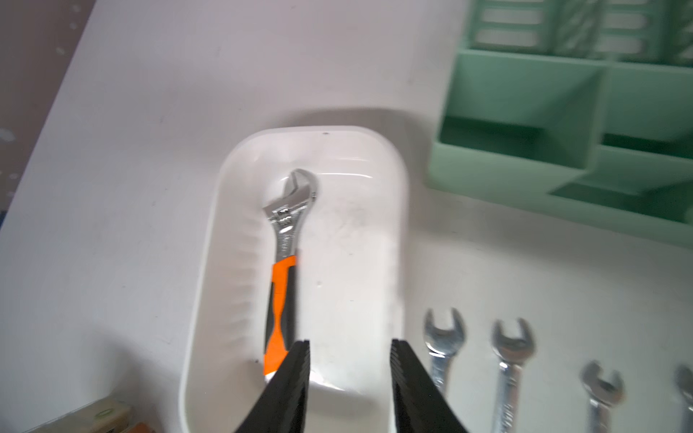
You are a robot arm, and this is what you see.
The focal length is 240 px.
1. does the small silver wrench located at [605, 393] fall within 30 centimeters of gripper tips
Yes.
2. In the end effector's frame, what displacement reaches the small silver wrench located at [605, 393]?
19.2 centimeters right, 10.3 centimeters down, 4.5 centimeters forward.
